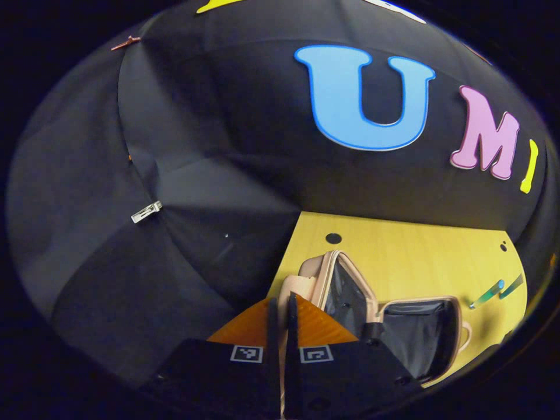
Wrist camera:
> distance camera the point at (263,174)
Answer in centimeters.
Looks like 57.3 cm.
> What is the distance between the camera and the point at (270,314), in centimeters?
It's roughly 10.1 cm from the lens.
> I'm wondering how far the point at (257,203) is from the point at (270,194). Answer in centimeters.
Straight line: 5.6 cm.
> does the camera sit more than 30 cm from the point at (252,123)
Yes.
